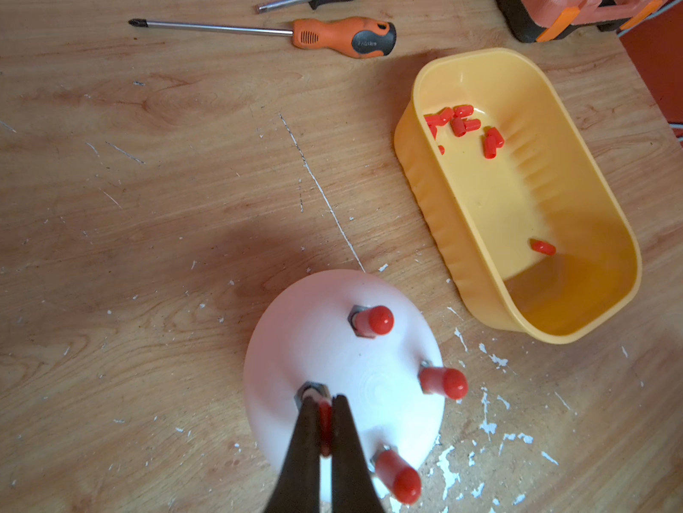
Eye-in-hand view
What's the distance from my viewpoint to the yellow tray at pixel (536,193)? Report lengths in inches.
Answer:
12.6
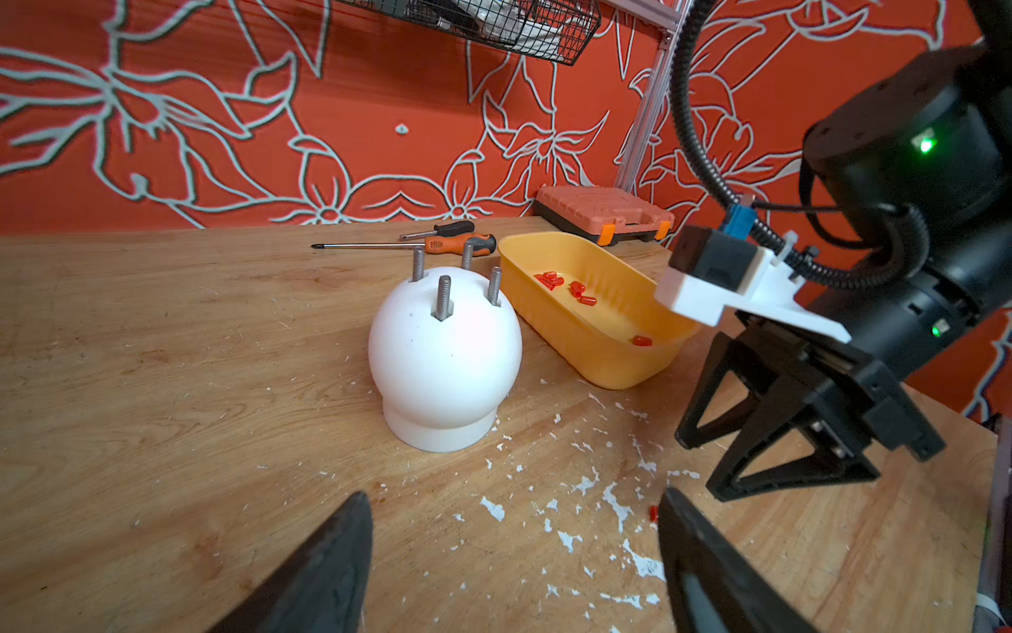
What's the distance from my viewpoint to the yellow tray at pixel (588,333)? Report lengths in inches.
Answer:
13.7
